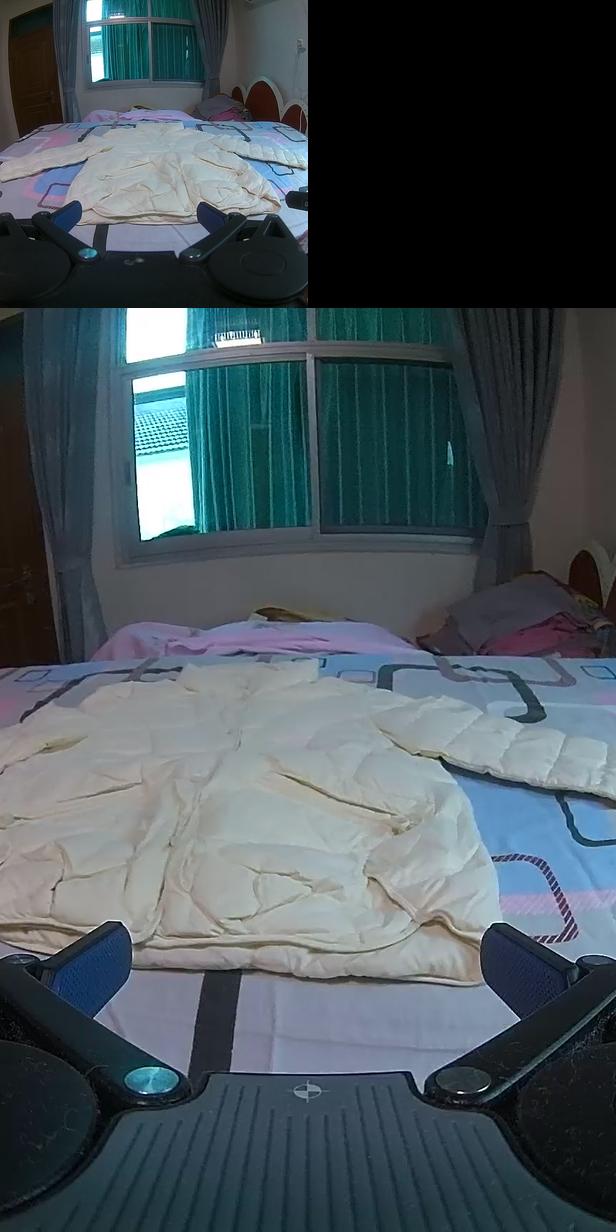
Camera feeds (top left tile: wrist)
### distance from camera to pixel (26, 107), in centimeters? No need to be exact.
I'd say 190 cm.

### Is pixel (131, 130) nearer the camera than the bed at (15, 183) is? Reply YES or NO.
NO

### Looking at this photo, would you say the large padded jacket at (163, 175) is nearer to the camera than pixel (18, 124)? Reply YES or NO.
YES

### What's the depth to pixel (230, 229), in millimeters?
Depth: 78 mm.

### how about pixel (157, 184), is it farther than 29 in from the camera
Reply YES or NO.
NO

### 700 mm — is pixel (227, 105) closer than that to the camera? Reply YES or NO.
NO

